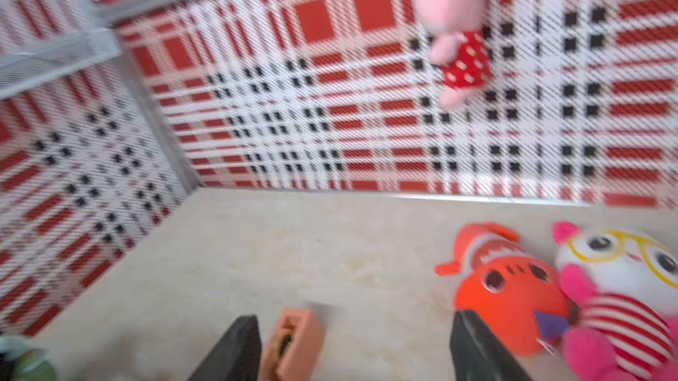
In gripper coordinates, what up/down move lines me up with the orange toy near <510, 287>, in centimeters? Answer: down by 19.8 centimetres
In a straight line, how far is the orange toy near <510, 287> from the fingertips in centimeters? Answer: approx. 32.6 centimetres
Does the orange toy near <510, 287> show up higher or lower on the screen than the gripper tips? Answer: higher
